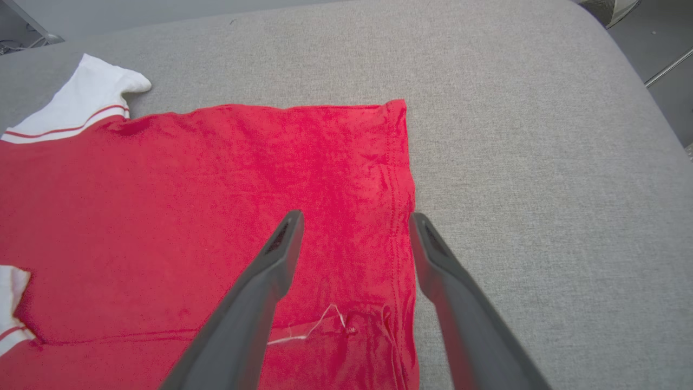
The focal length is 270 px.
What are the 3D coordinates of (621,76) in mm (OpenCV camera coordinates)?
(279, -121, 253)

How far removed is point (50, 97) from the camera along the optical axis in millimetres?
301

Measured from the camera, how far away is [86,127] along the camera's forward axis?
26.4 cm

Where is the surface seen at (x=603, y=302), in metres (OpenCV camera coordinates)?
(0.176, 0.073, 0.173)

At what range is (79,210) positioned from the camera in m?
0.23

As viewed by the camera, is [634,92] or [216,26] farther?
[216,26]

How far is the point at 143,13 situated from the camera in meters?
0.56

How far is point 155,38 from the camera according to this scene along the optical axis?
0.33 m

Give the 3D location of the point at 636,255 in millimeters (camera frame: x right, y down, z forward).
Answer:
(210, 43, 182)

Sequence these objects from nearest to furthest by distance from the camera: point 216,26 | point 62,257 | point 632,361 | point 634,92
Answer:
point 632,361 < point 62,257 < point 634,92 < point 216,26

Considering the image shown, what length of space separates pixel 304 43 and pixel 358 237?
0.23 meters

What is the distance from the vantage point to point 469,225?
0.648ft

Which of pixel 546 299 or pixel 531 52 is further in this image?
pixel 531 52

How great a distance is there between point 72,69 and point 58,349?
1.105 ft

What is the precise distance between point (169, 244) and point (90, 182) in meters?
0.11

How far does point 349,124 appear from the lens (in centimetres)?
23.1

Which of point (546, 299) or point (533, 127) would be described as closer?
point (546, 299)

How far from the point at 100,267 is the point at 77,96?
0.22 metres

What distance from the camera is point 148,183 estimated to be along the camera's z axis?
230 mm

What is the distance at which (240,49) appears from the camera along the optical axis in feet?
0.98

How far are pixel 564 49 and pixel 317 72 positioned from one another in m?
0.26

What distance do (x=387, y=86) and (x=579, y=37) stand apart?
234mm

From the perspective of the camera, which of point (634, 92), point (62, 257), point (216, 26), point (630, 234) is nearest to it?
point (630, 234)
